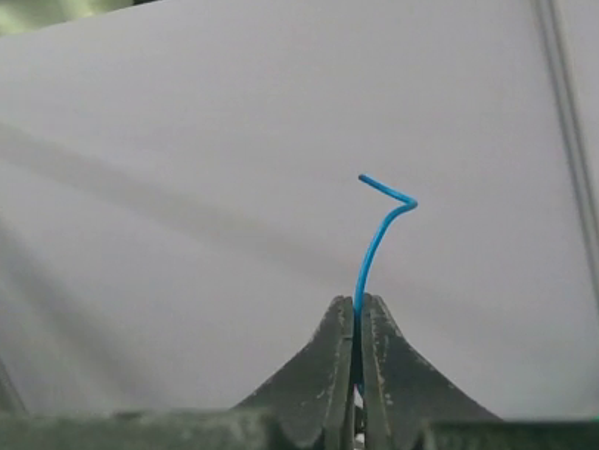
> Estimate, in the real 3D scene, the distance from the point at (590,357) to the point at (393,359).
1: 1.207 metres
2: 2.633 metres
1
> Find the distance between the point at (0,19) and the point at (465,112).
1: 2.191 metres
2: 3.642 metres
2
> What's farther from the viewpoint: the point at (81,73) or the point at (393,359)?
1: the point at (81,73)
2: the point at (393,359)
1
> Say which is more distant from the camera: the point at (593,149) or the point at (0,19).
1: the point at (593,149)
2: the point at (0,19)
2
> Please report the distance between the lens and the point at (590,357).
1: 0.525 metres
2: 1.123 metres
2
